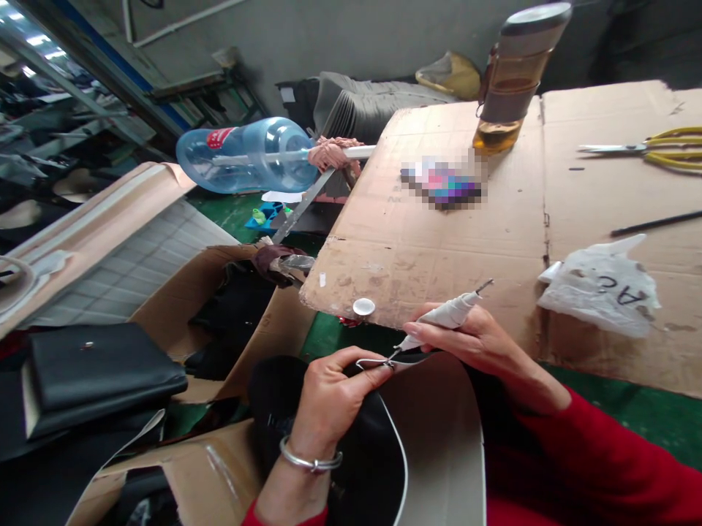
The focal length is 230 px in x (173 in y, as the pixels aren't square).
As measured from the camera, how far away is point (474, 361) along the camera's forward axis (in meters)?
0.218

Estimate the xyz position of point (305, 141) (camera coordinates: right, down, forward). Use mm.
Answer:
(-133, -470, 661)

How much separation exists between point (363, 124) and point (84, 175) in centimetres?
155.4

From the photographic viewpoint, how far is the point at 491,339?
0.216 m

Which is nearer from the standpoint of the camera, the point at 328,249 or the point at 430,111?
the point at 328,249

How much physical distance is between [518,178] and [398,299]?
1.141 feet

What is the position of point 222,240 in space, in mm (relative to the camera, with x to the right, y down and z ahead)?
(-659, -151, 1183)

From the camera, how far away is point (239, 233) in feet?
5.397

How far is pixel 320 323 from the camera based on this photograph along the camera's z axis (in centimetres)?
103.0

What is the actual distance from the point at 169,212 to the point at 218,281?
1.395 feet

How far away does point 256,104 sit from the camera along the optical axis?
1637 millimetres

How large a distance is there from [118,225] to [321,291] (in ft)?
3.278

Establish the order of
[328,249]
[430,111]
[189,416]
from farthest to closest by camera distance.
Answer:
1. [189,416]
2. [430,111]
3. [328,249]

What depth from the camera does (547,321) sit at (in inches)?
10.69

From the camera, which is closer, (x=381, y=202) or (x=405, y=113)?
(x=381, y=202)

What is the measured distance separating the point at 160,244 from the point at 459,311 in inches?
46.39

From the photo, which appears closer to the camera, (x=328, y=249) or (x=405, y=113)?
(x=328, y=249)

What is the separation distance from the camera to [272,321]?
2.397ft

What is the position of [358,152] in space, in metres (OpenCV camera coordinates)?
(0.021, -0.391, 0.603)

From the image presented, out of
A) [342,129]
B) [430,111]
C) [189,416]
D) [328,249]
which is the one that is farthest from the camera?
[189,416]

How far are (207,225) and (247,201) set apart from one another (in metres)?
0.819

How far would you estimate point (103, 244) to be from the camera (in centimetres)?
81.5

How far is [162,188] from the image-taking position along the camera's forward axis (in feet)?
3.235
